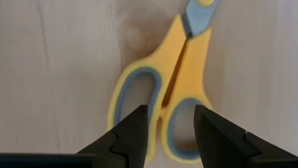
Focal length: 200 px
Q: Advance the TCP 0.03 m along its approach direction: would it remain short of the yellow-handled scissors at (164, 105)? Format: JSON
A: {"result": false}
